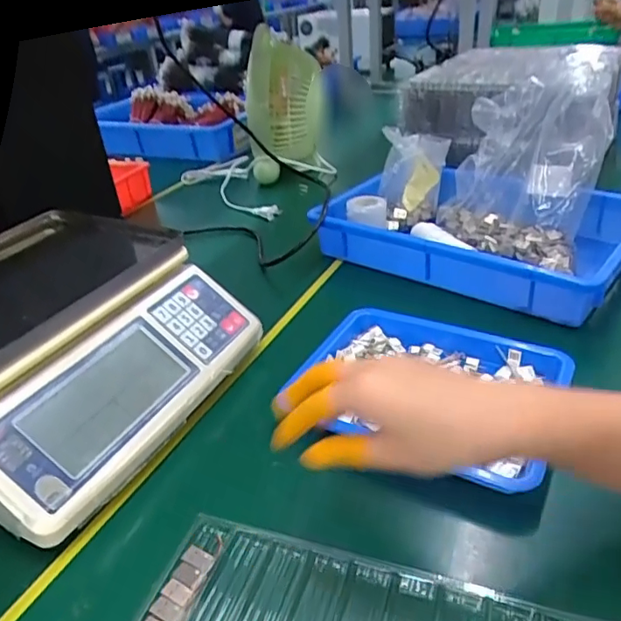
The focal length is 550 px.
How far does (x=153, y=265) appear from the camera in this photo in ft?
1.88

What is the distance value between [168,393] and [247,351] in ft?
0.34

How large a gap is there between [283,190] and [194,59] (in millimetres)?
618

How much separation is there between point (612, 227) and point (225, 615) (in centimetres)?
64.3

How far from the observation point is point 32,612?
0.36 meters

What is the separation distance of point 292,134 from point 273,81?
12.7 centimetres

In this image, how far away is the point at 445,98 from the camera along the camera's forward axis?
2.855ft

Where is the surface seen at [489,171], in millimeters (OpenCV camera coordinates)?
(238, -184, 724)

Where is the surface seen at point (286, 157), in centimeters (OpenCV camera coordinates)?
(-4.4, -28.1, 100.2)

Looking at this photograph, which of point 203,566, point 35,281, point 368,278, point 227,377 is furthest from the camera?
point 368,278

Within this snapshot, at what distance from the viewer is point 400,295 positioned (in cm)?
70.9

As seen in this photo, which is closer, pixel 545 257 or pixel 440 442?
pixel 440 442

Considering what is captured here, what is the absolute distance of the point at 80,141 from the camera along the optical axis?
718mm

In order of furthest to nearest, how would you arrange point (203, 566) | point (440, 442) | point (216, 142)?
point (216, 142)
point (203, 566)
point (440, 442)

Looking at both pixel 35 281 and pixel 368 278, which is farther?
pixel 368 278

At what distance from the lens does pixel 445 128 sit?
92.4 centimetres

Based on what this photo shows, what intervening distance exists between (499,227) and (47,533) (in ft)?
1.98

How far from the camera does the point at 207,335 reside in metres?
0.52

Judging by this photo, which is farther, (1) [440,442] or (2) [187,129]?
(2) [187,129]

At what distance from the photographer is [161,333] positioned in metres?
0.49

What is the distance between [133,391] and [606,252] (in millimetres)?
587

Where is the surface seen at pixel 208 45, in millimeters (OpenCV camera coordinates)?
(-277, -718, 1480)

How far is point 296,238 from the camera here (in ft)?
2.34
